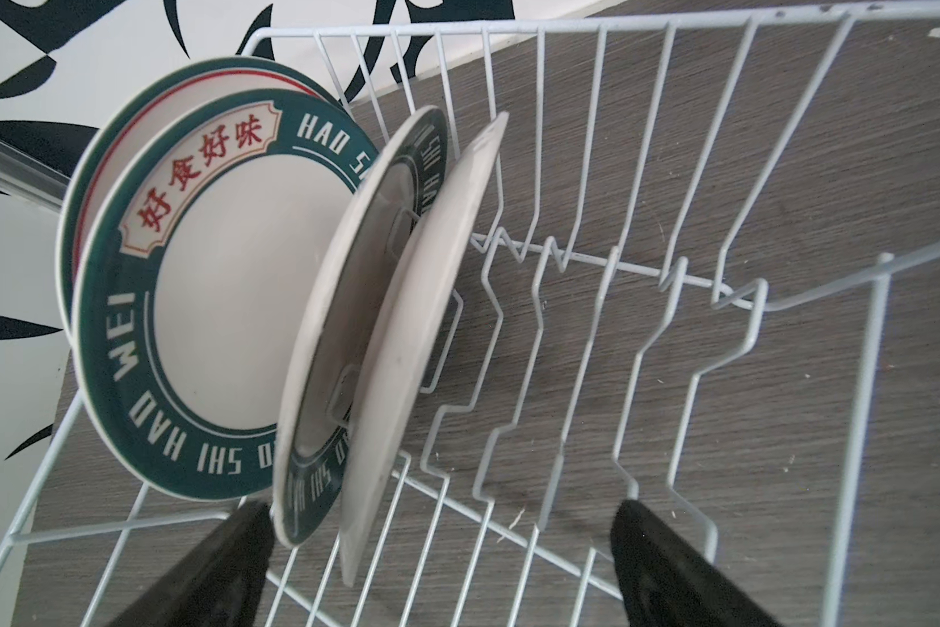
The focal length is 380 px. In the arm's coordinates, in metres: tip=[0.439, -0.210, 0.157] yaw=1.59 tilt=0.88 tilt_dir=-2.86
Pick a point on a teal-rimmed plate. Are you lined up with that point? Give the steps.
Teal-rimmed plate: pixel (216, 222)
Where the gripper would land if lowered vertically: (506, 493)
Offset right in the image ≈ -0.093 m
Offset up in the image ≈ 0.103 m
Image right, in the arm's axes = (cos(yaw), sin(yaw)) = (cos(1.59), sin(1.59)) = (-0.019, 1.000)
Image up, in the arm's axes = (-sin(yaw), cos(yaw)) = (-1.000, -0.019)
Move = offset right × image right + offset up × image up = -0.093 × (-0.019, 1.000) + 0.103 × (-1.000, -0.019) = (-0.101, -0.095) m
New position = tip + move = (0.439, -0.210) + (-0.101, -0.095) = (0.338, -0.305) m
Length of the move = √((-0.101)² + (-0.095)²) = 0.139 m
Lined up (within 0.02 m)? 0.139 ≥ 0.02, so no
